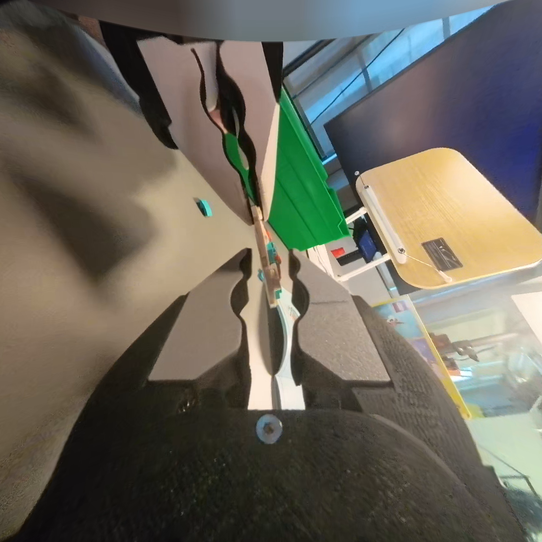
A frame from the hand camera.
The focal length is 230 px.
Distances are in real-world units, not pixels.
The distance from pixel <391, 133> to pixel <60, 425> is 153.8 cm.
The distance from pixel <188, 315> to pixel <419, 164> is 65.8 cm.
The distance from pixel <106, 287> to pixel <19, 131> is 8.9 cm.
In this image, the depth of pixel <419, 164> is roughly 54.4 cm.
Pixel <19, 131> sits 11.5 cm from the camera.
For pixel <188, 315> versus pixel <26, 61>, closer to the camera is pixel <188, 315>.
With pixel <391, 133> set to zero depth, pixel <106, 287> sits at -107.9 cm.
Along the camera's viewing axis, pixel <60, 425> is 8.7 cm out.
